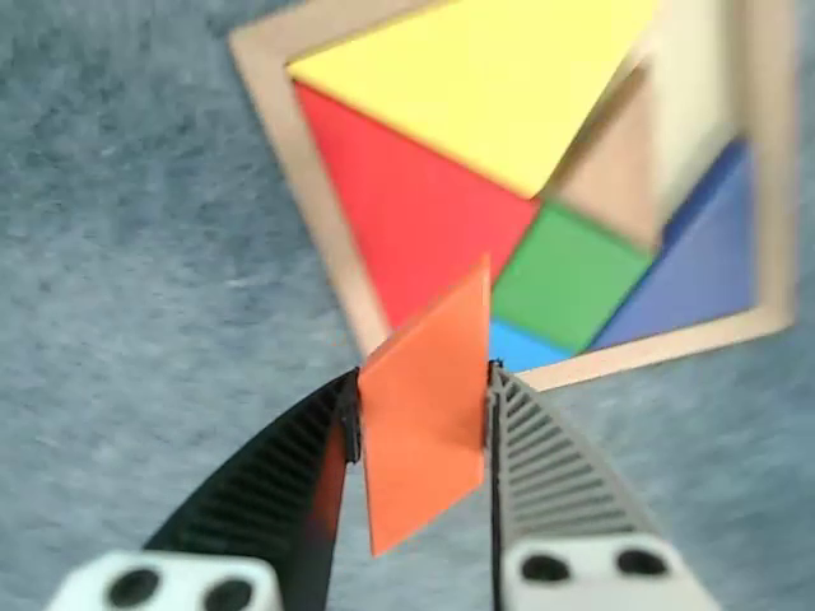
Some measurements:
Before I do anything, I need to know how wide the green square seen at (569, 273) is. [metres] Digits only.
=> 0.034
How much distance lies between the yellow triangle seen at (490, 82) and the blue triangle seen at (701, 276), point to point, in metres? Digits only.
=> 0.081
